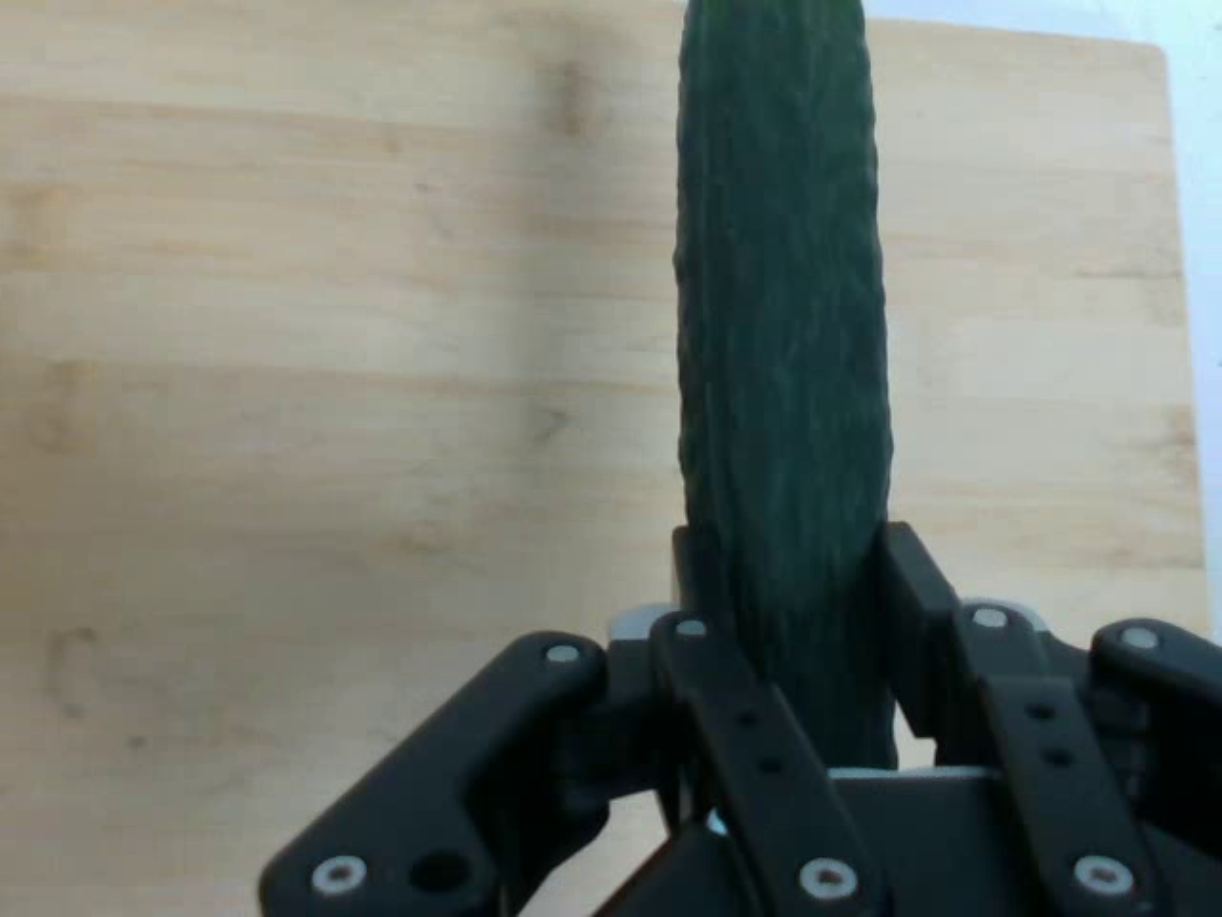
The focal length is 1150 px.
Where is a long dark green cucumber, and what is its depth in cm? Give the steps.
Position in the image: (778, 258)
Edges: (682, 386), (884, 380)
Size in the image = √((884 − 682)² + (386 − 380)²) = 202 px
True size ≈ 3.3 cm
Depth = focal length × true size / size in the image = 1150 × 3.3 / 202 = 18.8 cm
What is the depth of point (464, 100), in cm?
31.2
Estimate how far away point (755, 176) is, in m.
0.189
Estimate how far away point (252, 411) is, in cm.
28.6
